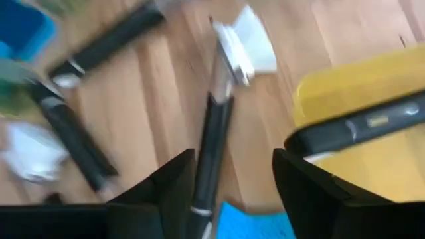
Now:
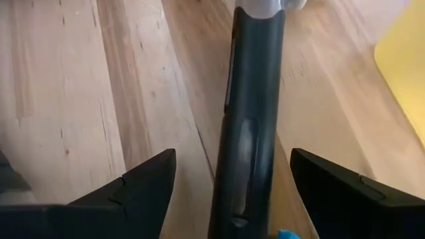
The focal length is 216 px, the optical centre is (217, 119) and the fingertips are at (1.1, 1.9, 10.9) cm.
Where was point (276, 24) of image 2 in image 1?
[226, 107]
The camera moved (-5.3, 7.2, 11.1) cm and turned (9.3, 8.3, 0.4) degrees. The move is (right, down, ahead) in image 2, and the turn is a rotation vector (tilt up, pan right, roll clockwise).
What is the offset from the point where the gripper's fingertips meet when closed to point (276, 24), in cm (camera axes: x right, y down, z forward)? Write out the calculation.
Same point in image 1: (226, 107)
Lens distortion: small
Corrected for the turn = (226, 107) rotated by (-9.3, -8.3, -0.4) degrees = (195, 142)
Shift in y = 142 − 24 = 118 px
Pixels from centre = 142 − 119 = 23 px
Depth = (focal length × move down − pixels from centre × move ahead) / shift = (216 × 7.2 − 23 × 11.1) / 118 = (1555.2 − 255.3) / 118 = 1299.9 / 118 = 11.0 cm
Right of the camera = (x − centre x) × depth / focal length = (276 − 217) × 11.0 / 216 = 3.0 cm
Down from the camera = (y − centre y) × depth / focal length = (24 − 119) × 11.0 / 216 = -4.8 cm
From the fingertips = (right, down, depth) − fingertips = (3.0, -4.8, 11.0) − (1.1, 1.9, 10.9) = (1.9, -6.7, 0.1) cm
Between the fingers? no
